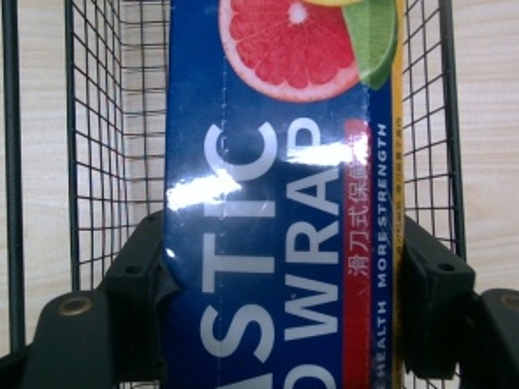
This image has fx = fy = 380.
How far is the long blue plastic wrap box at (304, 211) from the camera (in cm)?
7.0
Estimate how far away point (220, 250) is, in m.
0.07
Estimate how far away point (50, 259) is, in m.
0.22
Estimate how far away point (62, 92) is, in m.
0.22
